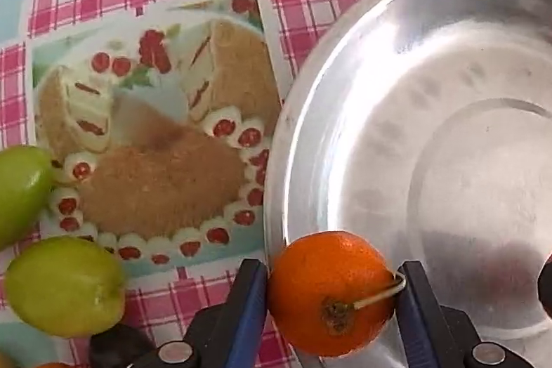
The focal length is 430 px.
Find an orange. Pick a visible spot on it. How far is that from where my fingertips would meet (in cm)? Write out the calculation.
Where the fingertips would meet: at (325, 270), depth ≈ 13.1 cm
Orange: at (324, 273), depth ≈ 10.5 cm
Forward = object depth - fingertip depth = 10.5 - 13.1 = -2.6 cm
Right of the fingertips ≈ 0.0 cm
Down from the fingertips ≈ -0.6 cm
Distance = sqrt(forward^2 + right^2 + down^2) = sqrt((-2.6)^2 + 0.0^2 + (-0.6)^2) = 2.7 cm
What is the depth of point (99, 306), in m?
0.130
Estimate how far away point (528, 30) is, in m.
0.200
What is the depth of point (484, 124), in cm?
19.5
